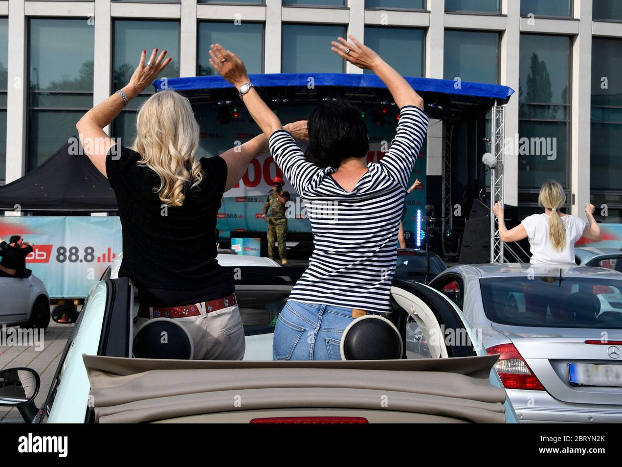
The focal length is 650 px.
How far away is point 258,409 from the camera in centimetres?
148

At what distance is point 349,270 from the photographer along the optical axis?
92.9 inches

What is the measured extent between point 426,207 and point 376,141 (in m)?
4.99

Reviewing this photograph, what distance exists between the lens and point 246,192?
19.6 metres

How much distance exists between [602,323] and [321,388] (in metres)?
3.78

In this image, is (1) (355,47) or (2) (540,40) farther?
(2) (540,40)

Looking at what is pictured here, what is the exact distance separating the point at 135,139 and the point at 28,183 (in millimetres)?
12265

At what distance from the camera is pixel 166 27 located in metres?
21.6

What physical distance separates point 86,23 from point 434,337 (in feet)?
72.3

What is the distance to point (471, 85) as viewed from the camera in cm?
1712

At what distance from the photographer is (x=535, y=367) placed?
4347 mm

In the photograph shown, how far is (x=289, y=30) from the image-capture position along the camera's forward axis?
21.8 m

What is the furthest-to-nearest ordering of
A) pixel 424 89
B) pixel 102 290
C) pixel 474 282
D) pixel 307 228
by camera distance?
1. pixel 307 228
2. pixel 424 89
3. pixel 474 282
4. pixel 102 290

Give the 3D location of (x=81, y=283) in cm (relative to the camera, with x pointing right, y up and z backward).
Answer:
(-455, -98, -1288)

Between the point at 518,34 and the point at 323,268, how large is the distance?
22.3 meters

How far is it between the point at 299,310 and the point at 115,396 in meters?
0.95

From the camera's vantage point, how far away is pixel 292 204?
19016 millimetres

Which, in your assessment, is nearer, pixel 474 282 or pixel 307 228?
pixel 474 282

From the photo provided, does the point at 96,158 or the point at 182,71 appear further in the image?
the point at 182,71

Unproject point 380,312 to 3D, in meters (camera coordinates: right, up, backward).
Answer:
(0.26, -0.29, -2.41)

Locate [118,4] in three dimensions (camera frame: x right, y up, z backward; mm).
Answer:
(-6275, 7455, -21208)

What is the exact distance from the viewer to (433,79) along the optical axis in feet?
55.6
